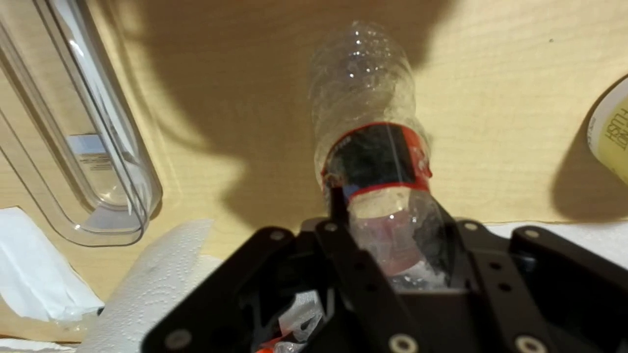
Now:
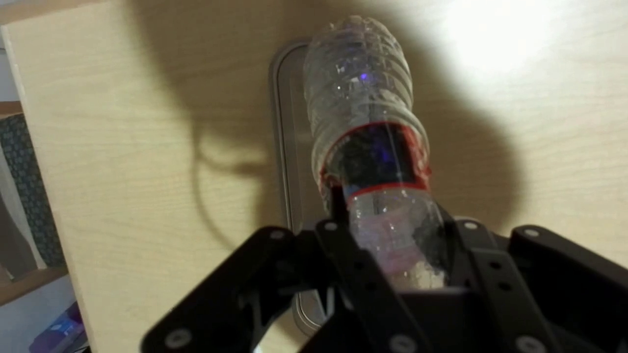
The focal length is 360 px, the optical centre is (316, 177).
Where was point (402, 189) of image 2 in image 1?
moved
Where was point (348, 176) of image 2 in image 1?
moved
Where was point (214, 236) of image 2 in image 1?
out of view
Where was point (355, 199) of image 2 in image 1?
moved
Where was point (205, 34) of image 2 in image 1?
out of view
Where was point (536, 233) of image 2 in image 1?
on the gripper
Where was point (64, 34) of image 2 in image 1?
out of view
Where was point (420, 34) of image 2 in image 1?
out of view
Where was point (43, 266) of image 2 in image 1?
out of view
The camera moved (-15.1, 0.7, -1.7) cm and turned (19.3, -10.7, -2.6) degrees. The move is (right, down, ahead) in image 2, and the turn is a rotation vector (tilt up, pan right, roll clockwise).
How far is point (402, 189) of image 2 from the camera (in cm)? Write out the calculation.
Match in image 1: it moved, so can't triangulate
Depth by eye ≈ 14.4 cm
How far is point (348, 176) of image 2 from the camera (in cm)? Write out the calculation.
Match in image 1: it moved, so can't triangulate
Depth by eye ≈ 15.6 cm
